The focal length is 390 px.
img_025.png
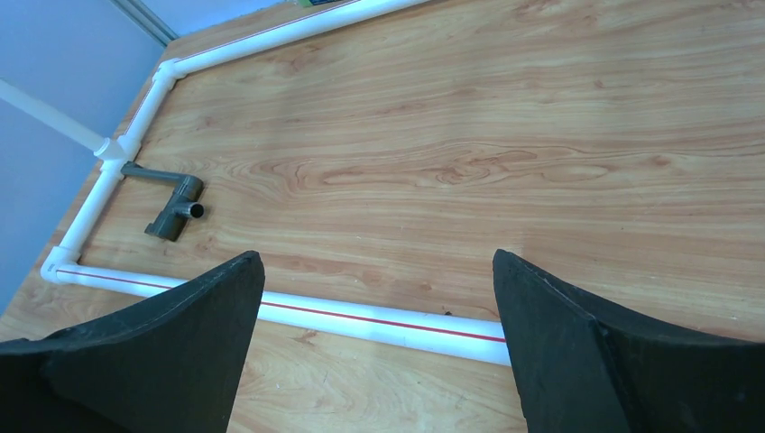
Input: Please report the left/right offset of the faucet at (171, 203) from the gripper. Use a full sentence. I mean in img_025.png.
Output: Laterally, the faucet at (171, 203) lies away from the gripper tips by 25.0 centimeters to the left.
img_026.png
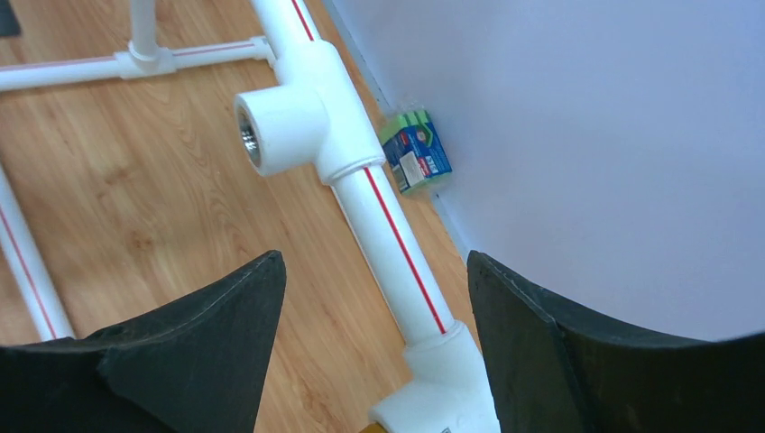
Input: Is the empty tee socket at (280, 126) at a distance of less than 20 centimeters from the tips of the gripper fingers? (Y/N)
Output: Y.
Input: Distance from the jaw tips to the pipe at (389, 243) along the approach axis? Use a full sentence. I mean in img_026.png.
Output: The forward distance from the fingertips along the approach axis to the pipe at (389, 243) is 1.9 centimeters.
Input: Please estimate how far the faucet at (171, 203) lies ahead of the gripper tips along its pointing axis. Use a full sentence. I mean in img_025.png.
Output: The forward distance from the fingertips along the approach axis to the faucet at (171, 203) is 23.2 centimeters.
